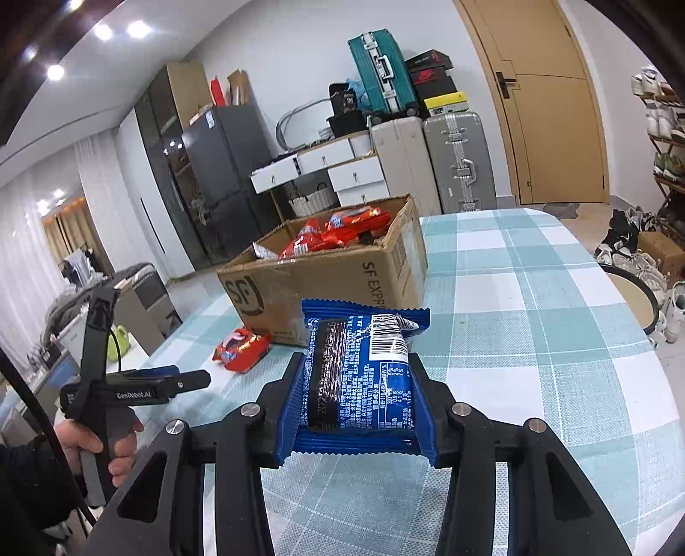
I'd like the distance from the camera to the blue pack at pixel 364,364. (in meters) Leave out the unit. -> 0.10
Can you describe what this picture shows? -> A black gripper holds a packet over a table with a checked cloth, where a cardboard box of packets sits, while a hand holds another gripper device at the left and suitcases stand in the background.
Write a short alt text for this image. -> Gripper holding a snack-like packet above a checked tablecloth in a home.
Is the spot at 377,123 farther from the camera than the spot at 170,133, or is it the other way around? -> spot at 170,133
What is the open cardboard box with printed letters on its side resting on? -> The table with the checked cloth
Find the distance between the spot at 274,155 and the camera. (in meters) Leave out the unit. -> 2.09
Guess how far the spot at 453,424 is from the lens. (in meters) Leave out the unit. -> 0.07
